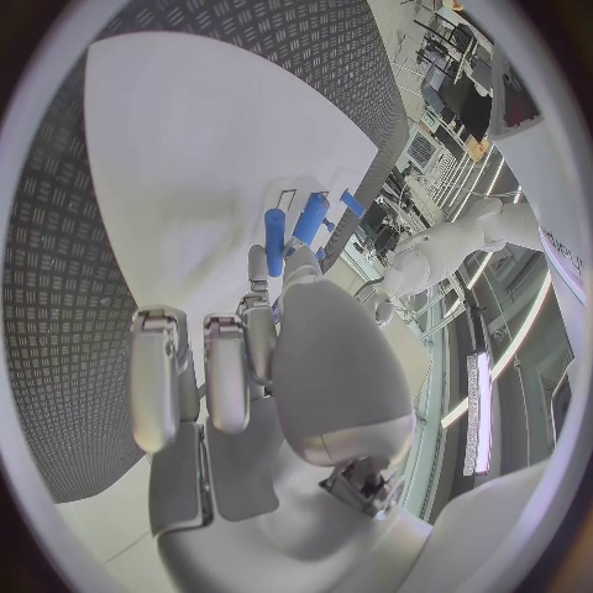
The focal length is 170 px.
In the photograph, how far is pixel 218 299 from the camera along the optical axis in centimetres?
17.0

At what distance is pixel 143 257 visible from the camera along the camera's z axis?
2.85 inches

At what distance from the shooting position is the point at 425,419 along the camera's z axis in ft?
4.885

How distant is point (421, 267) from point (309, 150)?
1.114 feet

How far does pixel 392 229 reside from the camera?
1.482 meters

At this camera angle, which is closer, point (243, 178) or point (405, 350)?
point (243, 178)

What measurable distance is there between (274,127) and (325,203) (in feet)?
0.278

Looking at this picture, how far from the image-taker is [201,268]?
0.121 metres

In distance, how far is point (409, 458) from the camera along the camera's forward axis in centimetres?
132.4

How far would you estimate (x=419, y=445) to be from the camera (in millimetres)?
1362

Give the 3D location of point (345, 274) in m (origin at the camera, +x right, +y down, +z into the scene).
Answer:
(0.421, -0.129, 1.246)

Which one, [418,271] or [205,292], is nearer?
[205,292]

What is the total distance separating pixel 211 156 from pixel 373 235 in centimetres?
181.1

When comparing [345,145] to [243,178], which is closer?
[243,178]

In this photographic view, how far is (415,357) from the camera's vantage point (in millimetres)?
1045

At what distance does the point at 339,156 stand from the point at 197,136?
0.166 m

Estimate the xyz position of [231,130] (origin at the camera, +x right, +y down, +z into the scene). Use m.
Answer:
(-0.032, -0.072, 0.070)
